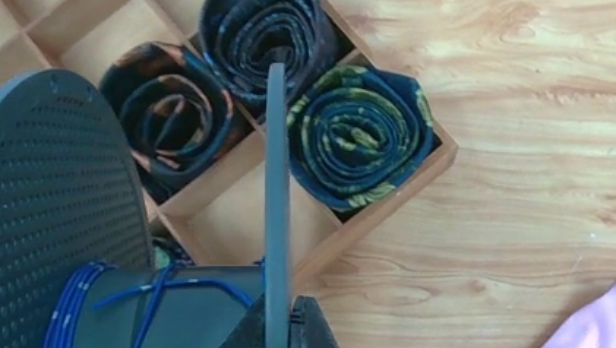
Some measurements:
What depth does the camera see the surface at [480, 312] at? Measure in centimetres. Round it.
Around 41cm
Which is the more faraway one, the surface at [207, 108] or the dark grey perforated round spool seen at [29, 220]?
The surface at [207, 108]
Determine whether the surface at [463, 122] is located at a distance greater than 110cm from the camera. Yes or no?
No
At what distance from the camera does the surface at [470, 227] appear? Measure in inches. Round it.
Around 17in
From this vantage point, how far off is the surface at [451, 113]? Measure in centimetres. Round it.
Around 44cm
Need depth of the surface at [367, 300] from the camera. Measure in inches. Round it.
Around 17in
